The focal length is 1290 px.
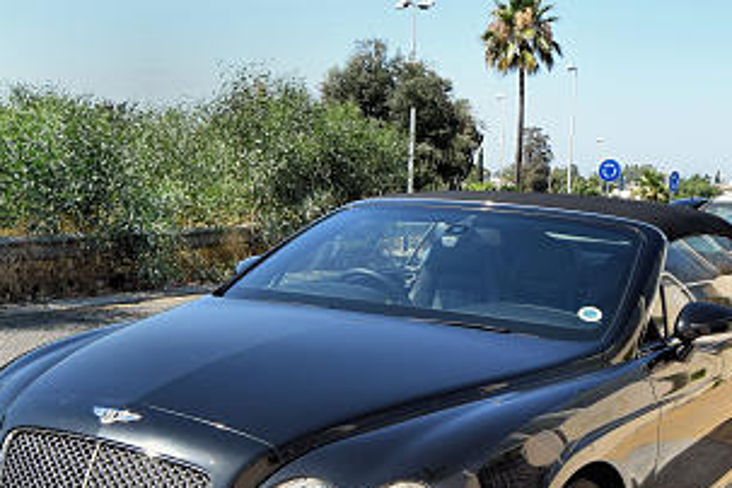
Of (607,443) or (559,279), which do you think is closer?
(607,443)

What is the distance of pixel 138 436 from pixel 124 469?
3.7 inches

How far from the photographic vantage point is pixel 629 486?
4014 mm

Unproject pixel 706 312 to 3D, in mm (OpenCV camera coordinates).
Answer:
(1227, 248, 4594)

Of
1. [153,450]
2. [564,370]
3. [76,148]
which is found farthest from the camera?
[76,148]

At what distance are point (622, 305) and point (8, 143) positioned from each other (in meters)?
11.2

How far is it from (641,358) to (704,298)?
0.93 meters

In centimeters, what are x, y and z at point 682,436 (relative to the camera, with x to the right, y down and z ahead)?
(113, 68, 454)

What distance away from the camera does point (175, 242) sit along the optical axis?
16159 millimetres

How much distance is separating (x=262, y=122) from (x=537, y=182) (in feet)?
187

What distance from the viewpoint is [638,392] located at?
4184mm

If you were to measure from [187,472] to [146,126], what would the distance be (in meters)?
14.3

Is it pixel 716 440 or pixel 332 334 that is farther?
pixel 716 440

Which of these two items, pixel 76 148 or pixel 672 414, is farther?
pixel 76 148

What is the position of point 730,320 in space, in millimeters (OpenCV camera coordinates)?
(1346, 280, 4700)

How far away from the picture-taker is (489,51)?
181ft

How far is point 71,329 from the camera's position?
1151 centimetres

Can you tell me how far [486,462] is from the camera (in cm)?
335

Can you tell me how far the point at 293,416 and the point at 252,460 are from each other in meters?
0.21

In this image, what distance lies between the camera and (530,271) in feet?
15.4

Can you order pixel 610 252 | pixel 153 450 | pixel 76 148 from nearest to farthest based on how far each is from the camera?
pixel 153 450, pixel 610 252, pixel 76 148

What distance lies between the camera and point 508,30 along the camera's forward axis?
54.4m

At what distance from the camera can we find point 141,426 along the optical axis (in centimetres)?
342
